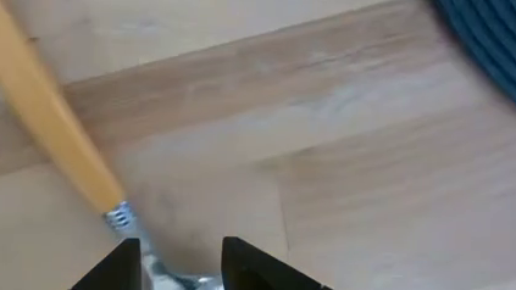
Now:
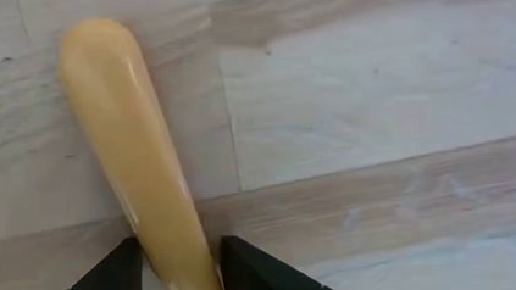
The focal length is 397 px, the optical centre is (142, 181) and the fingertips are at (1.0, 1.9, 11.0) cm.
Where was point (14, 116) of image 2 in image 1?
out of view
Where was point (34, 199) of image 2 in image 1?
out of view
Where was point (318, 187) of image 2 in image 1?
[163, 68]
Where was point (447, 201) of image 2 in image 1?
[256, 77]
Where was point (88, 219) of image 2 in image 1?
out of view
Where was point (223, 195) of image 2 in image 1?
[93, 77]
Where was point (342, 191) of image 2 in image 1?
[180, 72]
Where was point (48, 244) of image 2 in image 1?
out of view
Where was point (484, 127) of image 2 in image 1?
[273, 21]
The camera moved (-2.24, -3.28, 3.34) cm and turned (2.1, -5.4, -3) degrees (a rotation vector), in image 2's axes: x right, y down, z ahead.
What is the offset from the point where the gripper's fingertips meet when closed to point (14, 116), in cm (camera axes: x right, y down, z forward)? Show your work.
Match in image 1: out of view, so can't triangulate
Depth ~ 9.2 cm
Right of the camera = (x - centre x) * depth / focal length = (14 - 142) * 9.2 / 397 = -3.0 cm
Down from the camera = (y - centre y) * depth / focal length = (116 - 181) * 9.2 / 397 = -1.5 cm
From the fingertips = (right, down, depth) - fingertips = (-3.0, -1.5, 9.2) - (1.0, 1.9, 11.0) = (-4.0, -3.4, -1.8) cm
Between the fingers? no
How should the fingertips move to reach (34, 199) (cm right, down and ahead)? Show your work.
Match in image 1: out of view, so can't triangulate
Depth ~ 9.8 cm
Right of the camera = (x - centre x) * depth / focal length = (34 - 142) * 9.8 / 397 = -2.7 cm
Down from the camera = (y - centre y) * depth / focal length = (199 - 181) * 9.8 / 397 = 0.4 cm
From the fingertips = (right, down, depth) - fingertips = (-2.7, 0.4, 9.8) - (1.0, 1.9, 11.0) = (-3.7, -1.5, -1.2) cm
Between the fingers? maybe
